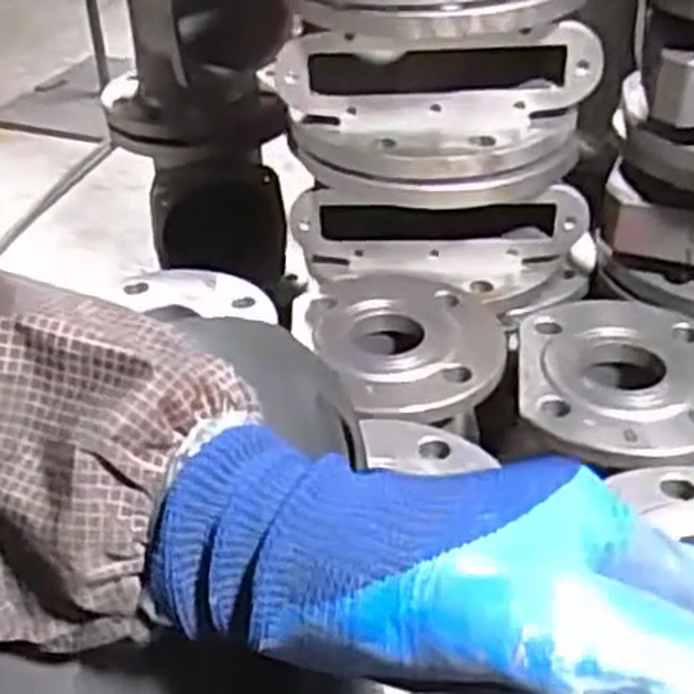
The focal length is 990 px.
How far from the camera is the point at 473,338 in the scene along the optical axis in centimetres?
68.4

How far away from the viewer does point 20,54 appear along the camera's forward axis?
201.5 cm

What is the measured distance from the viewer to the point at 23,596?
0.920ft

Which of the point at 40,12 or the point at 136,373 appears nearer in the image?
the point at 136,373

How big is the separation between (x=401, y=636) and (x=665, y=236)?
580 mm

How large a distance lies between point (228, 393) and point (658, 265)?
1.866ft

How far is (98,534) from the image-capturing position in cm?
25.0

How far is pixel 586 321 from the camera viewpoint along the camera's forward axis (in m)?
0.70

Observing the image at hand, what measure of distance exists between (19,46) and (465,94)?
1.59 meters

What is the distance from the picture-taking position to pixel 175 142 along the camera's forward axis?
1.04 metres

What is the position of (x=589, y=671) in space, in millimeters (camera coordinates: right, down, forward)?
(51, 69, 212)

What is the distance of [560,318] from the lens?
0.70 metres

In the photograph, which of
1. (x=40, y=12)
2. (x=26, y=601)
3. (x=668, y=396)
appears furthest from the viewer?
(x=40, y=12)

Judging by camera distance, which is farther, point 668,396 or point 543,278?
point 543,278

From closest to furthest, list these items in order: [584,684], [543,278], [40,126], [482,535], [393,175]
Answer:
1. [584,684]
2. [482,535]
3. [393,175]
4. [543,278]
5. [40,126]

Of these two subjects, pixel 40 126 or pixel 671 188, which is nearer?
pixel 671 188

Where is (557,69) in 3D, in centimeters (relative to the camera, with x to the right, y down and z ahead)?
(14.7, -19.6, 72.1)

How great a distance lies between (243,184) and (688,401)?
23.83 inches

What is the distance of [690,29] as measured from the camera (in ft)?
2.07

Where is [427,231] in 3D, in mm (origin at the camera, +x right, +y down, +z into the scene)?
(61, -89, 778)

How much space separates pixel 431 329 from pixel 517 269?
13.9 cm

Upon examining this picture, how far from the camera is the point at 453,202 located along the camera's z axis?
707 millimetres

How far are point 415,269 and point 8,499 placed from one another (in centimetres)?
57.0
